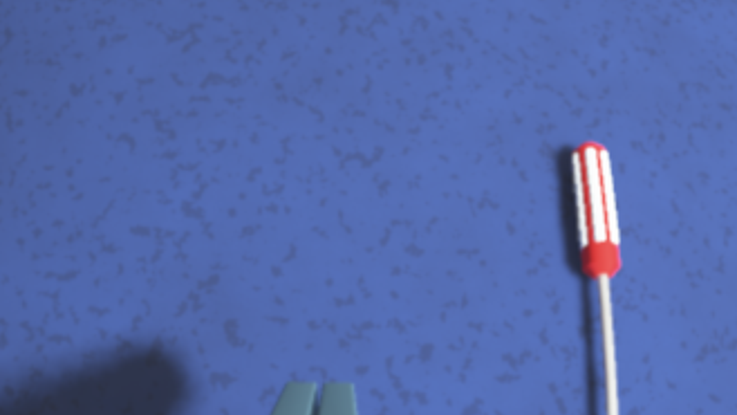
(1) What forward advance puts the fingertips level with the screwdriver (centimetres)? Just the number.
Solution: 8.1
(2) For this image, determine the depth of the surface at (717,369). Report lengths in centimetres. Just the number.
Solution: 19.2
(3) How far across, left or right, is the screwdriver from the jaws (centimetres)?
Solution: 7.9 to the right
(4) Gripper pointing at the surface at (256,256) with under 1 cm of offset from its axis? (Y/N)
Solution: N
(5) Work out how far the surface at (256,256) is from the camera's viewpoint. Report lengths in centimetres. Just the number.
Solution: 19.4
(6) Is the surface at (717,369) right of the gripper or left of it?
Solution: right
